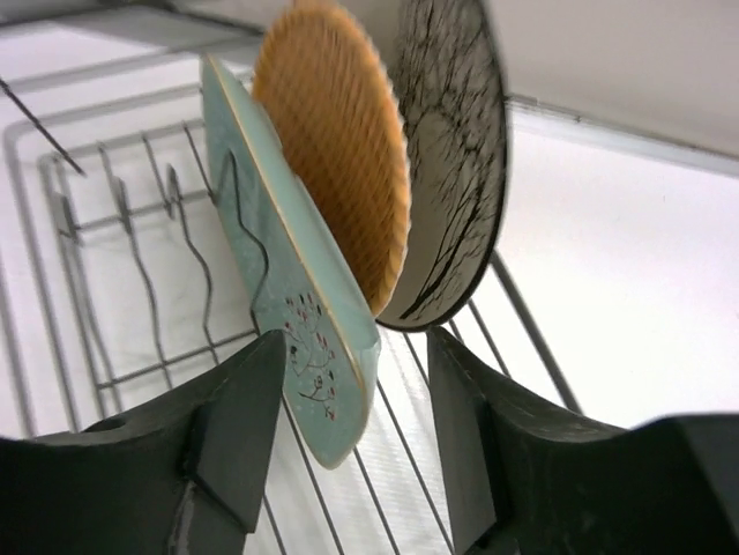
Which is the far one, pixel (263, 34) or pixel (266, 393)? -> The more distant is pixel (263, 34).
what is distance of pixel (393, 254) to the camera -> 20.0 cm or so.
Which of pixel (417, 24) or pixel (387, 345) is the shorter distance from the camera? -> That would be pixel (417, 24).
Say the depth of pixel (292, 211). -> About 18.3 cm from the camera.
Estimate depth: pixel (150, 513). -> Close to 6.2 cm.
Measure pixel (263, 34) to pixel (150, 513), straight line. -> I get 44.4 cm.
